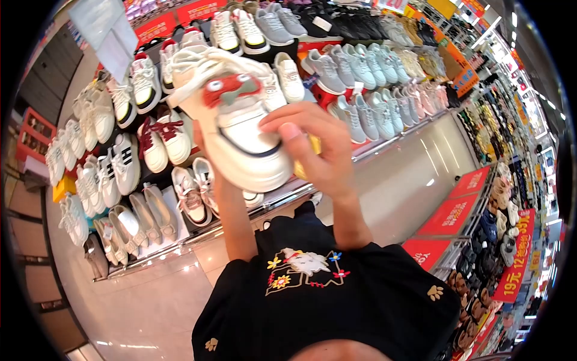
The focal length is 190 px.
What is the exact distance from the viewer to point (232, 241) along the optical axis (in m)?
0.36

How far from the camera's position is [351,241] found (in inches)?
13.16

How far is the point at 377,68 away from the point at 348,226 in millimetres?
853

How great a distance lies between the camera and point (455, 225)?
3.667 ft

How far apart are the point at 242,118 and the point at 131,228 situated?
73.0 cm

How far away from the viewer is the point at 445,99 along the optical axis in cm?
99.1

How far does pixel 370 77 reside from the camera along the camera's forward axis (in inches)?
29.21

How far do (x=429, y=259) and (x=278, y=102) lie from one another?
140.6cm

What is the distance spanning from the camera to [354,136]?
0.77 m

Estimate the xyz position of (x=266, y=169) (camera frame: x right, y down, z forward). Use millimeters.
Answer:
(-23, -8, 182)

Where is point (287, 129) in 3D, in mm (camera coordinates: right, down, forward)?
(-2, -42, 159)

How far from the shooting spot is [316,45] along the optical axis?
732mm

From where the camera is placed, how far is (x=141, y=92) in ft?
1.40

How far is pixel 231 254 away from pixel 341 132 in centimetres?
34.2

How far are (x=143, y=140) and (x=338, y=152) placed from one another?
61.4 cm

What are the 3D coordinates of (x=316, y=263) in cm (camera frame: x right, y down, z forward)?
(5.0, 16.3, 32.0)

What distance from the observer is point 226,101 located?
0.495 feet
